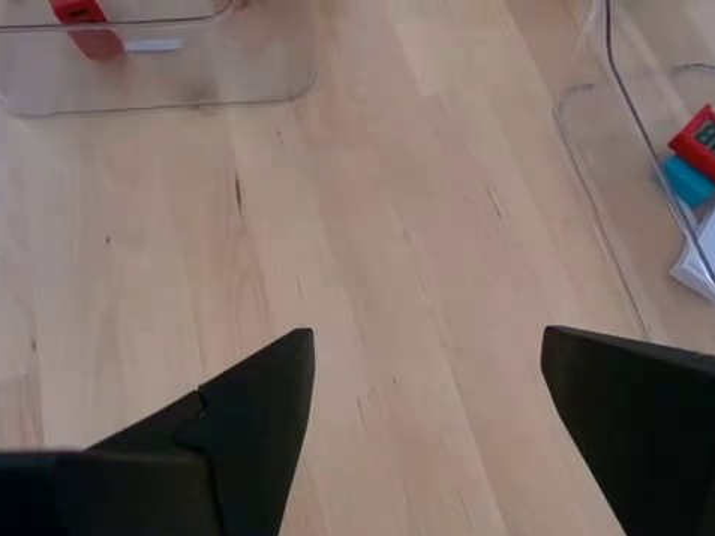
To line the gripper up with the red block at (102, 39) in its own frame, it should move 0.223 m left and 0.090 m up.
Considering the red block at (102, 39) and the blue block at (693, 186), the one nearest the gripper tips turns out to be the blue block.
